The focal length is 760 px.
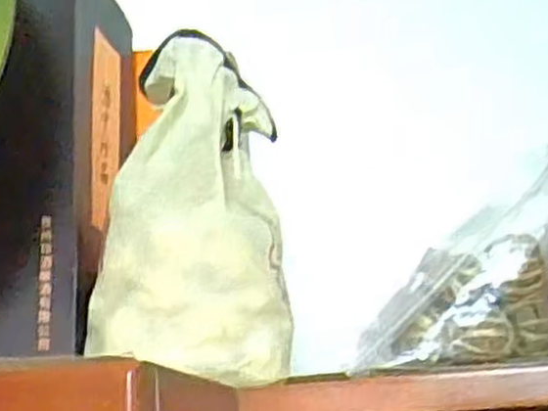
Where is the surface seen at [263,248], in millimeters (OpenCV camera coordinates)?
(-6, 24, 437)

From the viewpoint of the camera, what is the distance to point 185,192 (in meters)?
0.43

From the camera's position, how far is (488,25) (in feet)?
2.60

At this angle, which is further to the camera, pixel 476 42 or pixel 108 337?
pixel 476 42

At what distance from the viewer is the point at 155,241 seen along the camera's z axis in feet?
1.36

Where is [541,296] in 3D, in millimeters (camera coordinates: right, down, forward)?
(171, 58, 495)

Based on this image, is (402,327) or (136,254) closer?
(136,254)

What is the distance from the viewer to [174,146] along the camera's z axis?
45.7cm

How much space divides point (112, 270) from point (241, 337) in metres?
0.08

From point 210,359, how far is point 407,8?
0.52 meters

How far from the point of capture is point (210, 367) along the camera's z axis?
0.40m

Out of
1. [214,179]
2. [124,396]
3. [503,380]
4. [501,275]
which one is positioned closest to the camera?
[124,396]

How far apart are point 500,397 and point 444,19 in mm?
510

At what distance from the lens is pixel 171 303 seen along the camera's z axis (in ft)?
1.33

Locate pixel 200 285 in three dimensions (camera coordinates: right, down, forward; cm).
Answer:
(-4.0, 4.3, 40.7)

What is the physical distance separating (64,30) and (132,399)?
0.957ft

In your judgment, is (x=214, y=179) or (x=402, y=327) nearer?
(x=214, y=179)

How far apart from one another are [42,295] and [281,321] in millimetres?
141

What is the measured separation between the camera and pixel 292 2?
2.564ft

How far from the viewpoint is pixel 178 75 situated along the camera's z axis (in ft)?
1.53

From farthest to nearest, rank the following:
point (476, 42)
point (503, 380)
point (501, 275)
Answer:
1. point (476, 42)
2. point (501, 275)
3. point (503, 380)

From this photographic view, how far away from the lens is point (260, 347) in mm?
410

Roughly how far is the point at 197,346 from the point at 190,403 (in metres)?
0.03
